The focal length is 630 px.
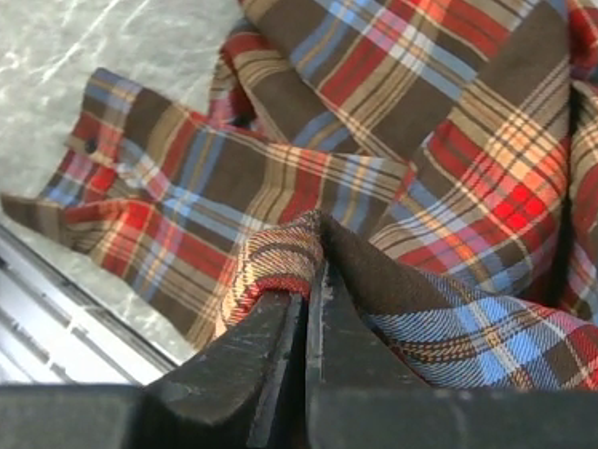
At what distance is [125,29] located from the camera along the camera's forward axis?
1.687 feet

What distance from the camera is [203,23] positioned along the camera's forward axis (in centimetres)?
47.6

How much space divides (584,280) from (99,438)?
0.266 meters

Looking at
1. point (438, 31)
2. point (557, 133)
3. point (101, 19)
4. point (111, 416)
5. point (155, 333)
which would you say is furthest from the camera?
point (101, 19)

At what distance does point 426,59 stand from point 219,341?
0.941 feet

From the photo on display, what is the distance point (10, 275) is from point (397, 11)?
0.354 metres

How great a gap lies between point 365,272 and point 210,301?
0.902ft

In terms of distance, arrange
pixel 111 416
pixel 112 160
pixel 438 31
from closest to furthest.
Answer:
pixel 111 416 < pixel 438 31 < pixel 112 160

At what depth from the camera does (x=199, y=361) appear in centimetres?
8.8

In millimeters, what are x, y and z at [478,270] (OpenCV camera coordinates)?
(75, 19, 261)

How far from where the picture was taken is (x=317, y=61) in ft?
1.242

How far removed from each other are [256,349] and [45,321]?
421 millimetres

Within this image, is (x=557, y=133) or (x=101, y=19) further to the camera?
(x=101, y=19)

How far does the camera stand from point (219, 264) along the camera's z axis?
1.354ft

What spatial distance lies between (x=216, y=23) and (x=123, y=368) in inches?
10.06

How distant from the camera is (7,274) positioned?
501 millimetres

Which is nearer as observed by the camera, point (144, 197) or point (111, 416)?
point (111, 416)

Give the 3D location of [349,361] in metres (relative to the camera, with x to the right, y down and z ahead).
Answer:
(0.007, 0.019, 0.086)

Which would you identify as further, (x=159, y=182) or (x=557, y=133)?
(x=159, y=182)

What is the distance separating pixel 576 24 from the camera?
28.6cm

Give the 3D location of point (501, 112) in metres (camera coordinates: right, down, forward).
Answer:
(0.090, -0.050, 0.274)

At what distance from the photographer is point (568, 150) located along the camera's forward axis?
265 millimetres

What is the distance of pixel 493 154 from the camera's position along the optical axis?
0.275m
